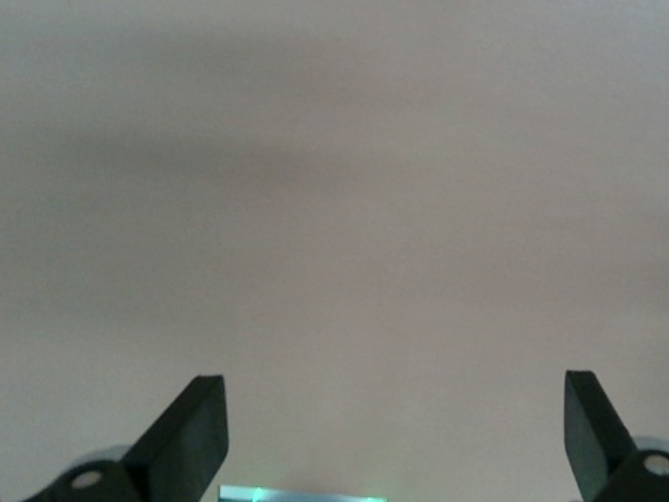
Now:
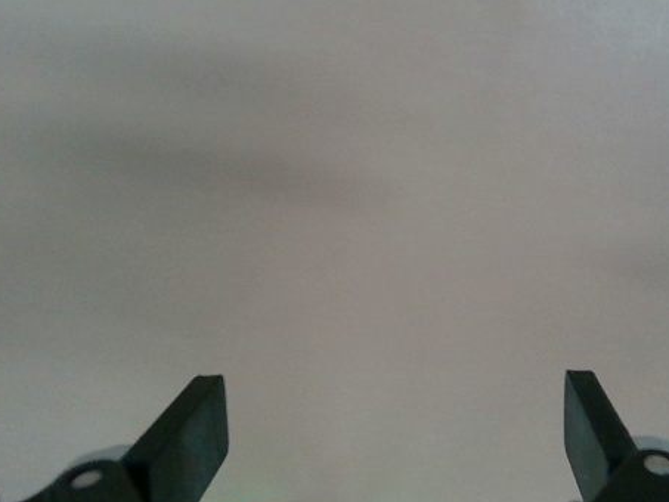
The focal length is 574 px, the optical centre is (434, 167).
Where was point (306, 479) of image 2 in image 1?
[297, 454]
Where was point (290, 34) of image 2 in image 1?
[226, 29]
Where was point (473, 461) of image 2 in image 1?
[455, 426]
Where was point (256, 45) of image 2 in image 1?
[194, 42]
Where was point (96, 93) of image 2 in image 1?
[46, 104]
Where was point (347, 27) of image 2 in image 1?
[281, 16]
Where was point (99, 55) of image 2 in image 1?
[43, 66]
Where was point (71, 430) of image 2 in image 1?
[69, 426]
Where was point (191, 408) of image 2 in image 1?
on the gripper
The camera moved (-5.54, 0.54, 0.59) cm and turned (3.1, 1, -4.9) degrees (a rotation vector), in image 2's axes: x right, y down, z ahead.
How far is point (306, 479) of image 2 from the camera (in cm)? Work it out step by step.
Match in image 1: (297, 454)
Lens distortion: small
Corrected for the turn = (297, 454) rotated by (-3.1, -1, 4.9) degrees = (256, 482)
Disparity in x = 256 − 306 = -50 px
Pixels from centre = 256 − 434 = -178 px
Depth = (focal length × move right − pixels from centre × move ahead) ÷ disparity = (574 × (-5.54) − (-178) × 0.59) ÷ (-50) = (-3179.96 − (-105.02)) ÷ (-50) = -3074.94 ÷ (-50) = 61.5 cm
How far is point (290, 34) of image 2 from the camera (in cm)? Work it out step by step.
Match in image 1: (226, 29)
Lens distortion: small
Corrected for the turn = (226, 29) rotated by (-3.1, -1, 4.9) degrees = (228, 43)
Disparity in x = 228 − 290 = -62 px
Pixels from centre = 228 − 434 = -206 px
Depth = (focal length × move right − pixels from centre × move ahead) ÷ disparity = (574 × (-5.54) − (-206) × 0.59) ÷ (-62) = (-3179.96 − (-121.54)) ÷ (-62) = -3058.42 ÷ (-62) = 49.3 cm
